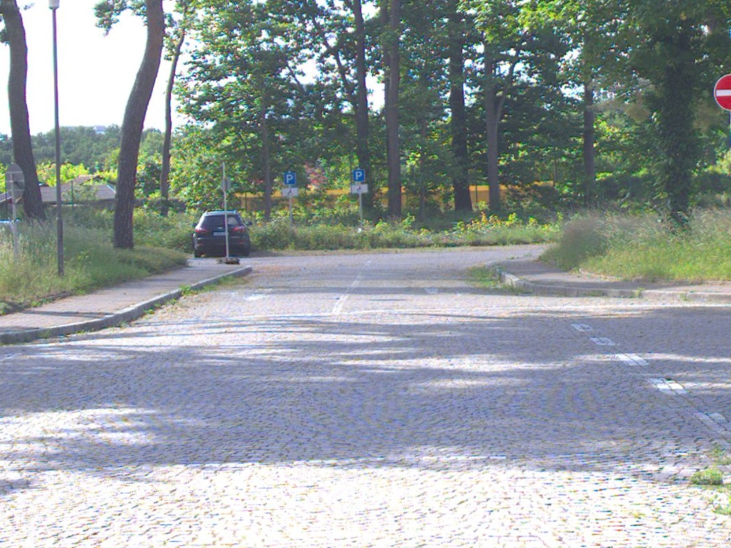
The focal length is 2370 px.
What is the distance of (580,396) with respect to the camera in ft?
58.3

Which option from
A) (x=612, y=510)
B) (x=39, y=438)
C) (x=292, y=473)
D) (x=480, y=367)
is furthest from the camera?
(x=480, y=367)

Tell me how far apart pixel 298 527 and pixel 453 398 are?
6769 mm

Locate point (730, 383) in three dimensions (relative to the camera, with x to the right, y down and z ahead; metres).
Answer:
(2.86, 0.85, 18.50)

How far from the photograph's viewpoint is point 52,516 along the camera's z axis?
11823mm

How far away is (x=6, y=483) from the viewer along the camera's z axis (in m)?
13.3

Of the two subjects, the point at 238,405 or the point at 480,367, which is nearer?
the point at 238,405

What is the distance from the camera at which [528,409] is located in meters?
16.8

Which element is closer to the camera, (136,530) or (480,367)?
(136,530)

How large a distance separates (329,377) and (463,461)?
6.69 metres

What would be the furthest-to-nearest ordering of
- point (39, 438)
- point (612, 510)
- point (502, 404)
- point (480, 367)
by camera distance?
point (480, 367) → point (502, 404) → point (39, 438) → point (612, 510)

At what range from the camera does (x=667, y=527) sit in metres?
11.0

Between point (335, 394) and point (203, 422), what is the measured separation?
2167mm

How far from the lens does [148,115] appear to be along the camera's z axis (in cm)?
5941

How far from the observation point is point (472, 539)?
418 inches

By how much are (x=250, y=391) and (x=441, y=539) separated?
27.0 feet

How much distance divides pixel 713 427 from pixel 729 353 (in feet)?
22.1

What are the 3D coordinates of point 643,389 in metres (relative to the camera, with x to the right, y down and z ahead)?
(2.14, 0.89, 18.21)

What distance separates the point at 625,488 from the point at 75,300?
26.0 metres

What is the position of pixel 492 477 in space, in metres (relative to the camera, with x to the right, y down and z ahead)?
(0.69, 1.10, 12.87)

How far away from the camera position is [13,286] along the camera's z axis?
119 ft

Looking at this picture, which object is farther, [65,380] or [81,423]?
[65,380]

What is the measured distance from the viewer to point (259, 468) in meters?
13.6
